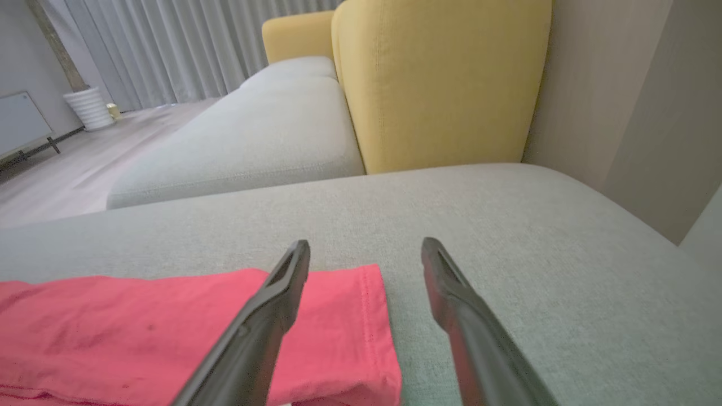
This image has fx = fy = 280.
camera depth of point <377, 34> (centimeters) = 41.7
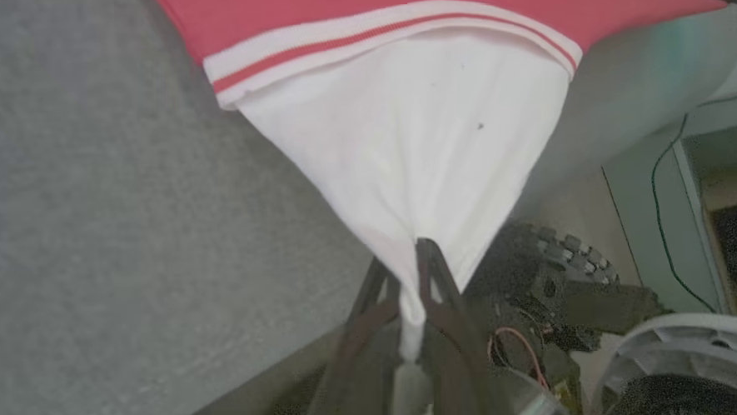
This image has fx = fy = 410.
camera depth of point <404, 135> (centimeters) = 13.0
